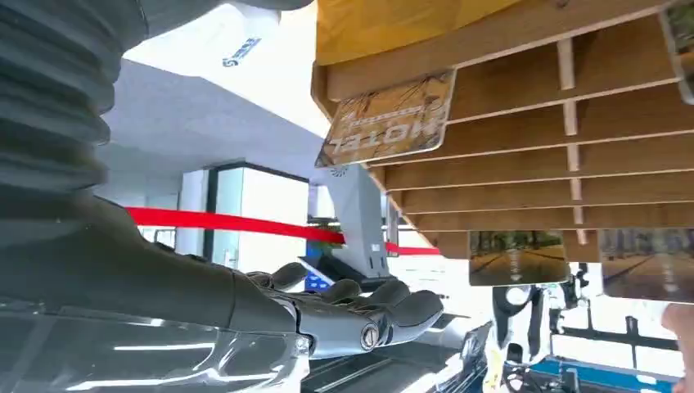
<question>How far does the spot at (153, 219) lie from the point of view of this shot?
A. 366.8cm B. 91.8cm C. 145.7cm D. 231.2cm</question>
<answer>B</answer>
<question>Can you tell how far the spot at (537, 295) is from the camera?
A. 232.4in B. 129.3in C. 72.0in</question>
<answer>C</answer>
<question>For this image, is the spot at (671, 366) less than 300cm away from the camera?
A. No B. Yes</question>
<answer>A</answer>
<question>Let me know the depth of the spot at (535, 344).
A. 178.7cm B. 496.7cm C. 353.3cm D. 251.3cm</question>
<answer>A</answer>
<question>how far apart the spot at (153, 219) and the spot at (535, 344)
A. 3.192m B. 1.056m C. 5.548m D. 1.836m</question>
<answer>D</answer>
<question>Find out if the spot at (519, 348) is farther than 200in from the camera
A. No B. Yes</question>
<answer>A</answer>
